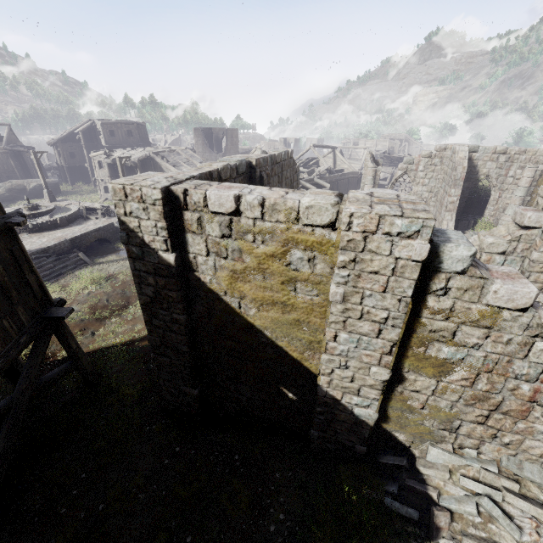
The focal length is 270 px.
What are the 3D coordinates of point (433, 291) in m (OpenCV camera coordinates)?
(2.77, 0.34, 4.66)

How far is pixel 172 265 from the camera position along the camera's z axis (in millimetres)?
5910

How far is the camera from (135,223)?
18.8ft

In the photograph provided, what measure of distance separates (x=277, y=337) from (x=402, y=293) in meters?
2.90

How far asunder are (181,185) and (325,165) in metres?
32.2

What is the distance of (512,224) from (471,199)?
639 inches

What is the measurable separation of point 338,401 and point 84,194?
43.2 m

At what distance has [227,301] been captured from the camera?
6.21m

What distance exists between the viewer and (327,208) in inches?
178

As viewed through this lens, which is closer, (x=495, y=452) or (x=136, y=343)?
(x=495, y=452)

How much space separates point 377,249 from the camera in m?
4.29

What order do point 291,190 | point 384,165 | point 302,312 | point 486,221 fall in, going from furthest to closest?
point 384,165
point 486,221
point 302,312
point 291,190

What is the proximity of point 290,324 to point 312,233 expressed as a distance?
7.06ft

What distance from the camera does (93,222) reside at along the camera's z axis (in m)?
22.4

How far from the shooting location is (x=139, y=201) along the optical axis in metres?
5.44

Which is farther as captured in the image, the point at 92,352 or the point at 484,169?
the point at 484,169

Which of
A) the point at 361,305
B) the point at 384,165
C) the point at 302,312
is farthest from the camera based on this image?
the point at 384,165

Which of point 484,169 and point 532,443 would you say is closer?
point 532,443

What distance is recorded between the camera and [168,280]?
243 inches

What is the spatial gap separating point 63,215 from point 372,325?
2540 cm

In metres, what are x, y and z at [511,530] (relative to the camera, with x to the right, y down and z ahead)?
(4.42, 4.78, 5.01)

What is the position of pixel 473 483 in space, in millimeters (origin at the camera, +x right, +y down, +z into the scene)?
(4140, 4331, 5555)

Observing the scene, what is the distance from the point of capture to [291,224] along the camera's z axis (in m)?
4.86
